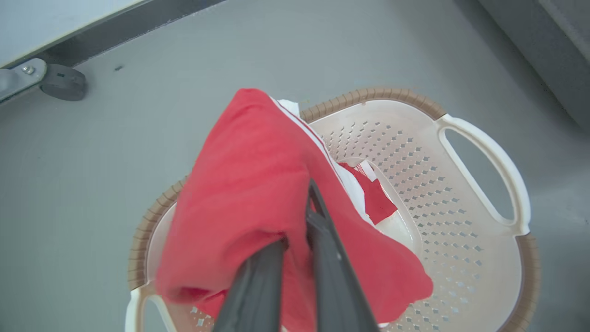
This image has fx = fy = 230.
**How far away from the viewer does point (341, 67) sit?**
Roughly 37.4 cm.

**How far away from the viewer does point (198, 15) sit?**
Roughly 38.7 cm.

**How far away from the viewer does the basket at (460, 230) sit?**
Roughly 22.3 cm.

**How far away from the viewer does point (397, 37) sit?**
Roughly 38.5 cm.

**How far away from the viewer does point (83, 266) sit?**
Roughly 30.8 cm.

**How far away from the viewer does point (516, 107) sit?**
Roughly 36.3 cm.

